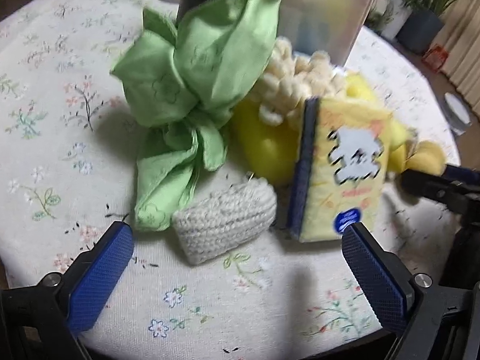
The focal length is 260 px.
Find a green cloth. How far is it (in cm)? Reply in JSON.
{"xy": [197, 72], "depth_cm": 11.3}
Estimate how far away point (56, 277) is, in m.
0.063
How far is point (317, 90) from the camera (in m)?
0.143
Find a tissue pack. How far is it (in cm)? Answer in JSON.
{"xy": [340, 177], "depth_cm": 12.4}
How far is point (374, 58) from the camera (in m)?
0.370
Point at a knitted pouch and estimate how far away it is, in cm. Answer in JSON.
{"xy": [225, 224], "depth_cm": 11.6}
